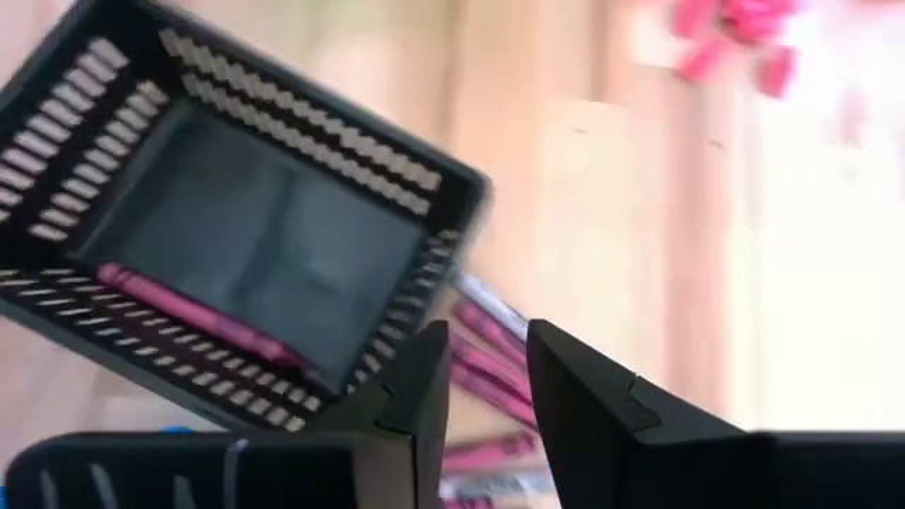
which direction does the pink crayon near (467, 379) need to be dragged to reach the black basket near (171, 142), right or left?

left

Toward the magenta crayon near (115, 275): must the pink crayon near (467, 379) shift left or right in the frame?

left

Moving the pink crayon near (467, 379) toward the black basket near (171, 142): up or down, as seen in the picture?

up

Can you tell me whether moving the gripper 0.04 metres forward would leave its fingertips short of the pink crayon near (467, 379)? Reply YES or NO.

YES

Would a 0.065 metres advance of the gripper leave its fingertips short of the spot where they're even with the black basket near (171, 142)? Reply YES or NO.

YES

